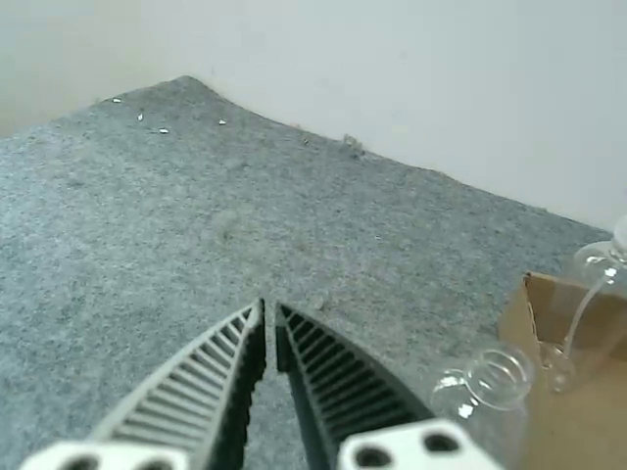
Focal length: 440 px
Compared with the point at (215, 370), the point at (365, 238) is farther from the lens by 329 mm.
Compared with the point at (612, 68), the point at (534, 154) is farther from the lens by 82 mm.
Compared with the point at (591, 126), the point at (351, 51) is farther from the lens by 81 mm.
Seen from the camera, the point at (584, 139) lies at a depth of 452 mm.
